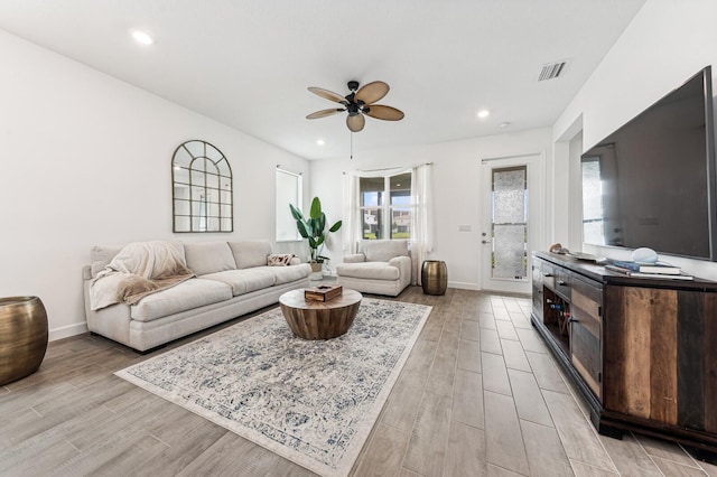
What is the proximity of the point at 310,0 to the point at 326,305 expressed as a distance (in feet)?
7.84

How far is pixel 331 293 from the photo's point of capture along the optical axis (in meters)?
2.61

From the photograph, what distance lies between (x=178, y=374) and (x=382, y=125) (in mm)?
3966

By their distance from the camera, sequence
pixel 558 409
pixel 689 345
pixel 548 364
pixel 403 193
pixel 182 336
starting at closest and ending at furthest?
pixel 689 345 < pixel 558 409 < pixel 548 364 < pixel 182 336 < pixel 403 193

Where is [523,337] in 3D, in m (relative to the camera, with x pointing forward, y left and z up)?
(2.60, -1.65, -0.99)

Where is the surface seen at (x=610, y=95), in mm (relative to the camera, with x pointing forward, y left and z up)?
(2324, -2245, 1275)

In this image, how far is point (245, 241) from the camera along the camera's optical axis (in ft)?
13.8

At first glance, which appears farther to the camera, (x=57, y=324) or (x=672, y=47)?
(x=57, y=324)

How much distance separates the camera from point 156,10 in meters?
1.94

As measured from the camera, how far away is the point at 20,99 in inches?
90.5

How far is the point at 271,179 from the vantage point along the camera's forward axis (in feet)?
16.7

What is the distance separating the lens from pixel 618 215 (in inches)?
73.6

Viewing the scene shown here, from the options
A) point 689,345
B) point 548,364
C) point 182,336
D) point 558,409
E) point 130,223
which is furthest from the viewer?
point 130,223

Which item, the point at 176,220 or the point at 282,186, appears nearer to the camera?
the point at 176,220

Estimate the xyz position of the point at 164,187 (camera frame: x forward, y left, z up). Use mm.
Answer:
(3361, 2509, 658)

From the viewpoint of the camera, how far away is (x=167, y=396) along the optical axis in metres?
1.65

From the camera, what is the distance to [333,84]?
2902 mm

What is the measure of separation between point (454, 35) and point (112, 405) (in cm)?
361

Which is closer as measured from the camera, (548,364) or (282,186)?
(548,364)

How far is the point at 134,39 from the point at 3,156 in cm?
148

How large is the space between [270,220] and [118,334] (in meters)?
3.02

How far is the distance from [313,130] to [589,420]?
176 inches

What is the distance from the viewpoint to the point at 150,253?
9.28 ft
